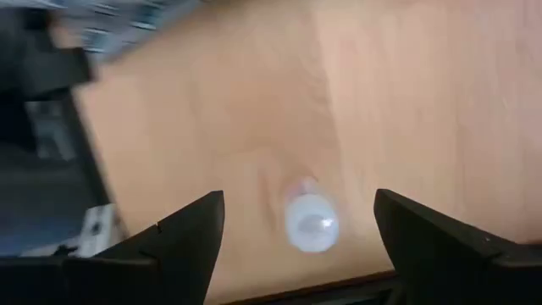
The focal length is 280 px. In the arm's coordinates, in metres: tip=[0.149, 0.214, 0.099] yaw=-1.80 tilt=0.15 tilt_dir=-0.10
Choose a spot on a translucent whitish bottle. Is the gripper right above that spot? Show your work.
Translucent whitish bottle: pixel (311, 221)
Going straight down, the gripper lands at: (290, 151)
Error right in the picture: about 0.018 m
Error up in the picture: about -0.058 m
Picture right, in the arm's axes = (cos(yaw), sin(yaw)) = (cos(-1.80), sin(-1.80)) = (-0.227, -0.974)
Picture up, in the arm's axes = (-sin(yaw), cos(yaw)) = (0.974, -0.227)
Move = error right * picture right + error up * picture up = 0.018 * (-0.227, -0.974) + (-0.058) * (0.974, -0.227) = (-0.061, -0.004) m
Target = tip + move = (0.149, 0.214) + (-0.061, -0.004) = (0.088, 0.210) m
Length of the move = sqrt((-0.061)^2 + (-0.004)^2) = 0.061 m
Lined up (within 0.02 m)? 0.061 >= 0.02, so no
